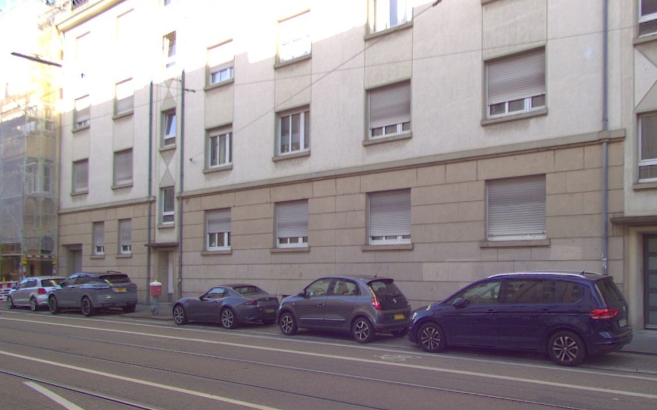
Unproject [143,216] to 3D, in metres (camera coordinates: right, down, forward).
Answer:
(-8.30, 0.55, 26.67)

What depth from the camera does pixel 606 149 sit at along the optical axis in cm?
1346

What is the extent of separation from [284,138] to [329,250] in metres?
5.31

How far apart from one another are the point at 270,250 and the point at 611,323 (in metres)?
13.2

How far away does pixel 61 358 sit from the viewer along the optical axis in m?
10.5

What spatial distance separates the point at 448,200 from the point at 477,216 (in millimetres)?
1014

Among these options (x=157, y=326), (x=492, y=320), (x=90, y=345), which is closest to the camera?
(x=492, y=320)

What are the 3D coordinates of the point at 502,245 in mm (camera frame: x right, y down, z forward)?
(4584, 1028, 14941)

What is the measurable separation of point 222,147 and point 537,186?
1357 cm

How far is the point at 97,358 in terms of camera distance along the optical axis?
33.9 feet

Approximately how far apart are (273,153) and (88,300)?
8.56 metres

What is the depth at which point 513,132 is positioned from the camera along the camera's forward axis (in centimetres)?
1518

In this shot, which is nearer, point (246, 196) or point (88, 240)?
point (246, 196)

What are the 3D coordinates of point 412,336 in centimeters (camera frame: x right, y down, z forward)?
(180, 272, 1208)

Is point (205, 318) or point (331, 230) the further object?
point (331, 230)

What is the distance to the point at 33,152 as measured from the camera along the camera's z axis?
3300 cm

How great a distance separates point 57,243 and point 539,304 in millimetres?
28480

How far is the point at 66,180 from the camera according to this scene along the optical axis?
3193 cm

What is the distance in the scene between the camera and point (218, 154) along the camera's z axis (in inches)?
939

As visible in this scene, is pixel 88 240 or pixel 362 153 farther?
pixel 88 240

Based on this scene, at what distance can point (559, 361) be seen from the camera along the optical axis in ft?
32.5

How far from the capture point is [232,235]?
22409mm

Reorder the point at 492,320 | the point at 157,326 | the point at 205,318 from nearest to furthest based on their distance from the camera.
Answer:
the point at 492,320, the point at 205,318, the point at 157,326
